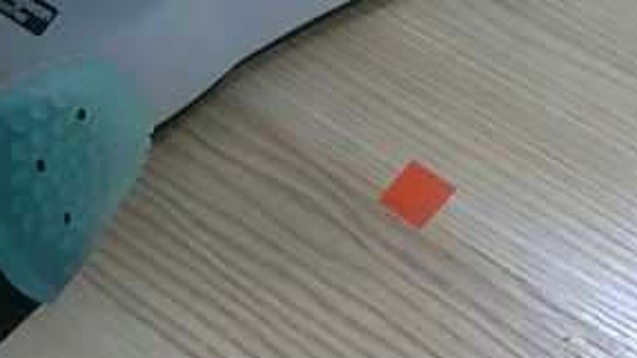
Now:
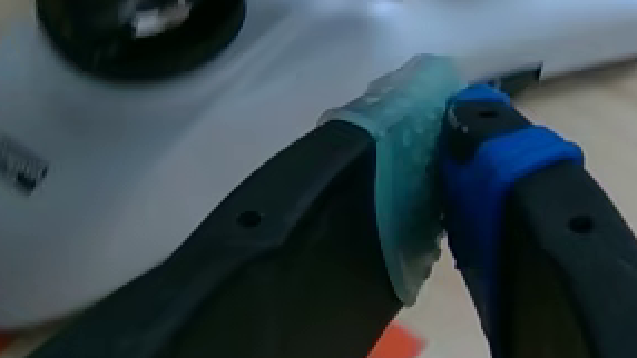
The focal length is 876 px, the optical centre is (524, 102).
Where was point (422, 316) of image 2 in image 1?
[448, 162]
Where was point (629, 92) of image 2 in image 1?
out of view
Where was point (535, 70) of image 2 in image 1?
out of view
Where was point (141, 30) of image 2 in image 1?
out of view
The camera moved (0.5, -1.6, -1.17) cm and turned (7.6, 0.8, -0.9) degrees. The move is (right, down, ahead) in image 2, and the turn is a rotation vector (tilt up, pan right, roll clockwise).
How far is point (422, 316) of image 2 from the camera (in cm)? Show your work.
Match in image 1: (448, 162)
Lens distortion: small
Corrected for the turn = (448, 162) rotated by (-7.6, -0.8, 0.9) degrees = (432, 279)
Shift in y = 279 - 316 = -37 px
Pixels from centre = 279 - 102 = 177 px
Depth = (focal length * move down - pixels from centre * move ahead) / shift = (876 * (-1.6) - 177 * (-1.17)) / (-37) = (-1401.6 - (-207.09)) / (-37) = -1194.51 / (-37) = 32.3 cm
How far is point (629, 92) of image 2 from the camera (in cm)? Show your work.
Match in image 1: out of view, so can't triangulate
Depth ≈ 39.9 cm
